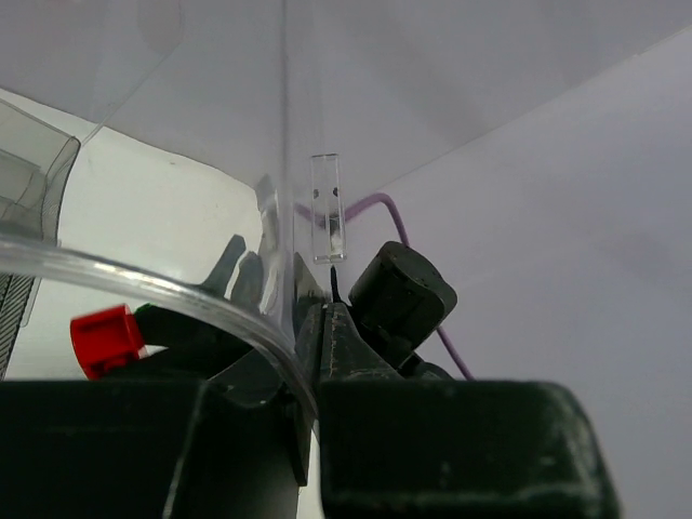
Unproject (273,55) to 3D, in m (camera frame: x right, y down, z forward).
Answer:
(-0.077, -0.247, 0.502)

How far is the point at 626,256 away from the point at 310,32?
0.533 metres

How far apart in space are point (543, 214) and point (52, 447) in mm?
752

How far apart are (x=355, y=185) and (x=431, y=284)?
54.9cm

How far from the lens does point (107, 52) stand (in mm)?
439

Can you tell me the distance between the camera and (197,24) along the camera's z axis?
439mm

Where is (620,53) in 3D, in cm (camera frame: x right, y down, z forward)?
(41.8, -31.1, 62.2)

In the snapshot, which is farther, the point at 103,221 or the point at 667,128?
the point at 667,128

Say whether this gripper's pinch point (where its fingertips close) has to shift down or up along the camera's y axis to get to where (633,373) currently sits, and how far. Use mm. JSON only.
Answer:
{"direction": "down", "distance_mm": 137}

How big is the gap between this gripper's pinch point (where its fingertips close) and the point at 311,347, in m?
0.039

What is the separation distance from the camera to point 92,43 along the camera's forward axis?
428mm

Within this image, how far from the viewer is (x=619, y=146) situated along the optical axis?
636 mm

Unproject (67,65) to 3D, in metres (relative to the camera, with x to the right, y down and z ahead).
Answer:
(-0.285, -0.209, 0.443)

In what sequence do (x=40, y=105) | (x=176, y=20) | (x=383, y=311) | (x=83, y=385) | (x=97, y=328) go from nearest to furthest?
(x=83, y=385) < (x=97, y=328) < (x=383, y=311) < (x=176, y=20) < (x=40, y=105)

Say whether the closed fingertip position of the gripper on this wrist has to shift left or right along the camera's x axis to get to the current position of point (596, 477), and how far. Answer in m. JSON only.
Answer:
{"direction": "right", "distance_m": 0.024}

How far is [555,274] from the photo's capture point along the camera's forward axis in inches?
26.13

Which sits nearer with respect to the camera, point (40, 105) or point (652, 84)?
point (40, 105)

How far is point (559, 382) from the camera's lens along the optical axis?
63.8cm

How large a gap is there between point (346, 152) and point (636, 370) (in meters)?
0.543

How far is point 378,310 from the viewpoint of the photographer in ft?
1.038

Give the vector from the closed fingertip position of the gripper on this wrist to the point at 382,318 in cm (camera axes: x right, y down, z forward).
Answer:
(3.9, 2.4, 17.0)

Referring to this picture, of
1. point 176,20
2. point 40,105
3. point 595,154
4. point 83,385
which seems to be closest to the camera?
point 83,385

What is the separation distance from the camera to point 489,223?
73.7cm

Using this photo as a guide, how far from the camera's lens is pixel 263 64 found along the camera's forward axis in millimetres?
510

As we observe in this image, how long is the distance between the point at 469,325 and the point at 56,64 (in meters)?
0.675

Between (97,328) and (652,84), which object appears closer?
(97,328)

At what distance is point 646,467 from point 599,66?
579mm
